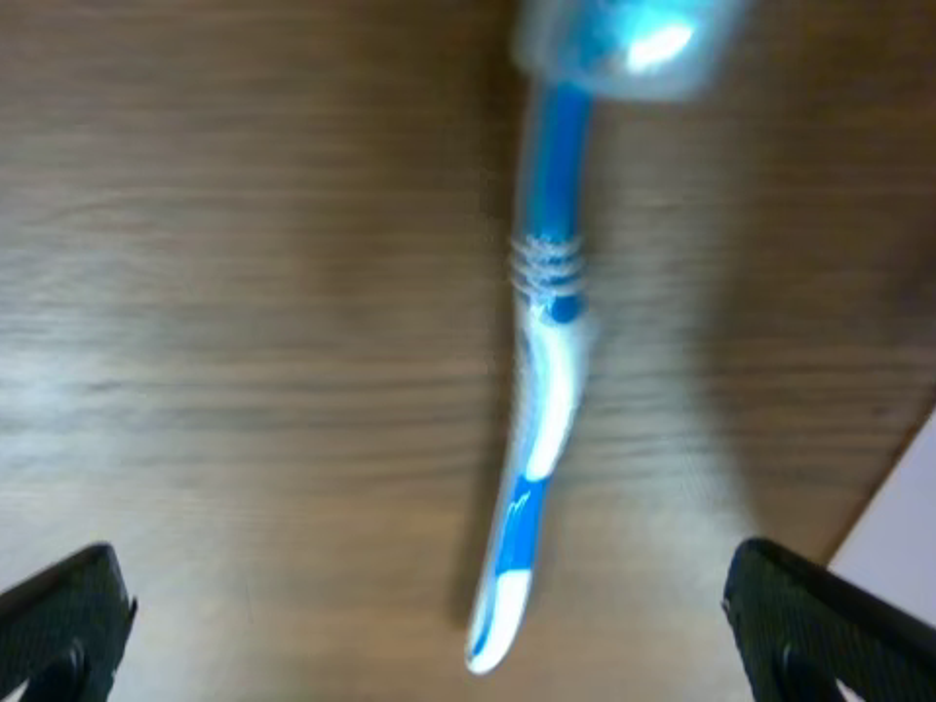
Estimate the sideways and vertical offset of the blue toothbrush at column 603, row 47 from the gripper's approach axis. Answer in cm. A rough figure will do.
Right: 2 centimeters and up: 7 centimeters.

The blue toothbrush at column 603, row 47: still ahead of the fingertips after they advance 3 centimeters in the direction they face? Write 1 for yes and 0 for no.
0

